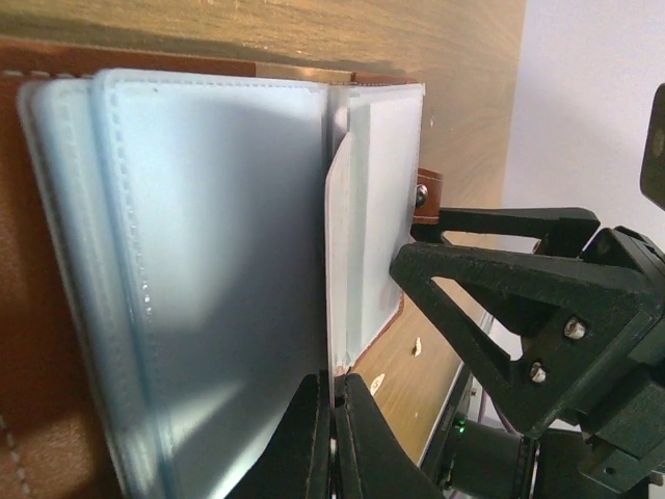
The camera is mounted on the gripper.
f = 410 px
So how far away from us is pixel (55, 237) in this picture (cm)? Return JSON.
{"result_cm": 5.6}
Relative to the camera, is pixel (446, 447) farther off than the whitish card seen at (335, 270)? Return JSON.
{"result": true}
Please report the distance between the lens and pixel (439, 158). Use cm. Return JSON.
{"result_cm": 22.6}
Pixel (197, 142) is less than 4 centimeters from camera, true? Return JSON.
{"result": false}
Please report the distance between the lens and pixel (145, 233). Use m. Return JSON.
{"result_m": 0.062}
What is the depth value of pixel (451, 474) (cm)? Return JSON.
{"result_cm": 35.1}
